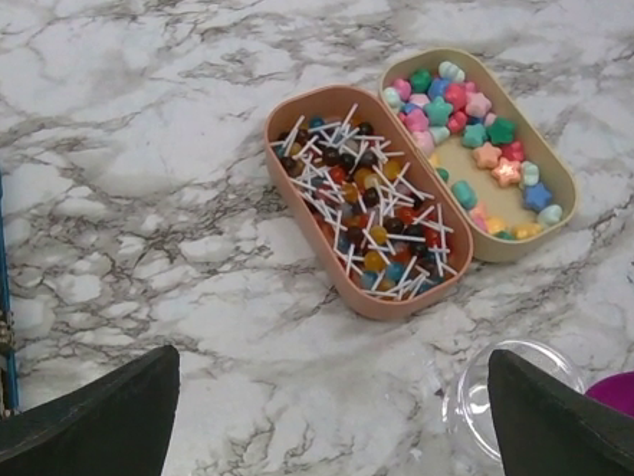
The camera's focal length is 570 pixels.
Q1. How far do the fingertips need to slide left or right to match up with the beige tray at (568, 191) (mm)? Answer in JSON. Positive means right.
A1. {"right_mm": 174}

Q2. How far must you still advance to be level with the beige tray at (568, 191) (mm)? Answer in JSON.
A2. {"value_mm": 266}

